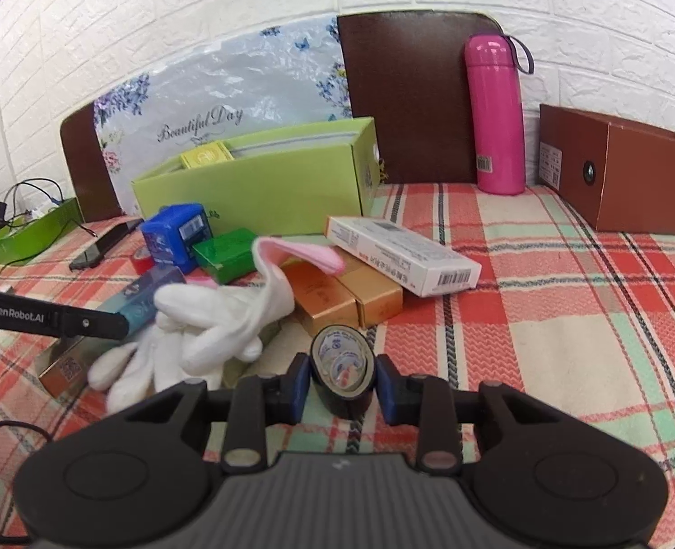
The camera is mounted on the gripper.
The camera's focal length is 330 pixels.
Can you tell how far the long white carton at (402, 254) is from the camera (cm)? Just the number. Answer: 21.6
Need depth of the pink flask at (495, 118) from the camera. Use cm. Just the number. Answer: 32.7
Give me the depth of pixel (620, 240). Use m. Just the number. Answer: 0.246
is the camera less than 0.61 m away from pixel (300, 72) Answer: Yes.
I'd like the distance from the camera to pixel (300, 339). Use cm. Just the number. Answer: 22.2
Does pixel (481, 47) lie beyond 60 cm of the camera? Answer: No.
